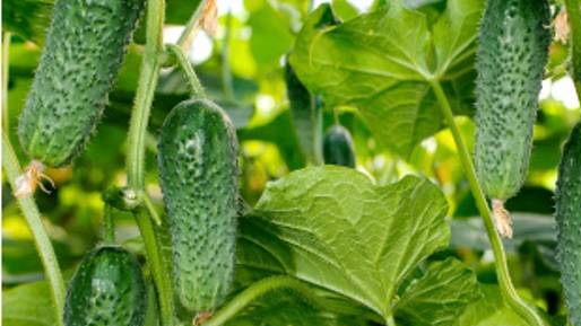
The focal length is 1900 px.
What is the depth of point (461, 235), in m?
1.106
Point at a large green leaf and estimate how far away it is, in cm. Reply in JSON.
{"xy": [346, 231], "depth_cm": 88.2}
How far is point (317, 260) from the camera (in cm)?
89.9
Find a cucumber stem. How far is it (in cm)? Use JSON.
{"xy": [490, 223], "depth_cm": 87.6}
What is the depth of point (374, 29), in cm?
95.5
